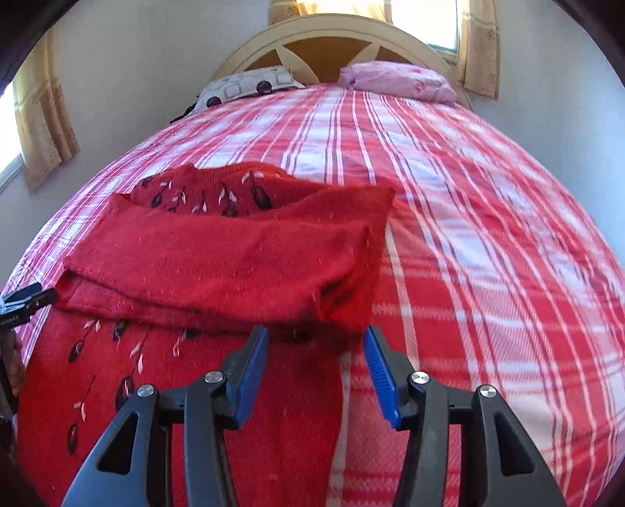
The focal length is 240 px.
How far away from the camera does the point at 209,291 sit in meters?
0.150

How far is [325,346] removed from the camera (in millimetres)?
127

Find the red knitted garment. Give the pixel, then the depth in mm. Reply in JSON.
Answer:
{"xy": [219, 257], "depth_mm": 178}

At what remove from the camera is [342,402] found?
0.108 m

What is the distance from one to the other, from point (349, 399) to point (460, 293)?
11.4 centimetres

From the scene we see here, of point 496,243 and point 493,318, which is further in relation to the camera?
point 496,243

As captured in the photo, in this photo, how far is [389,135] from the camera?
16.36 inches

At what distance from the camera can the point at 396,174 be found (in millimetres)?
289

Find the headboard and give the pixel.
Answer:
[332,35]

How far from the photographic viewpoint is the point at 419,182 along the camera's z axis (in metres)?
0.276

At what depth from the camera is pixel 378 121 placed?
0.492 meters

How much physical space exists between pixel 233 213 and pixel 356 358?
191 mm

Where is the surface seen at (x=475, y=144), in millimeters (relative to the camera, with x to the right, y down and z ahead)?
(391, -301, 428)

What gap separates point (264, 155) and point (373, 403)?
375mm

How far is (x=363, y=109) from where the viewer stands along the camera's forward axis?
1.935ft

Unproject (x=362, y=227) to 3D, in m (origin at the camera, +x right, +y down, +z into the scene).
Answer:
(0.033, -0.029, 0.165)

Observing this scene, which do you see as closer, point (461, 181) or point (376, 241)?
point (376, 241)

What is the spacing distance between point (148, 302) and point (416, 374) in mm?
188

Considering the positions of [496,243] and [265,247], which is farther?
[496,243]
